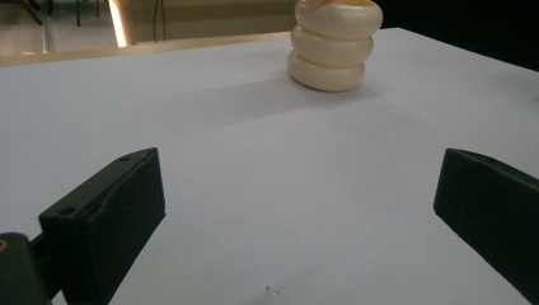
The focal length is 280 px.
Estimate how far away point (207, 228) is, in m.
0.184
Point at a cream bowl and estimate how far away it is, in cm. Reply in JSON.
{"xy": [322, 78], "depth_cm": 33.4}
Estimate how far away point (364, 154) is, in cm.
26.3
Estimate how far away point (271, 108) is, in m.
0.314
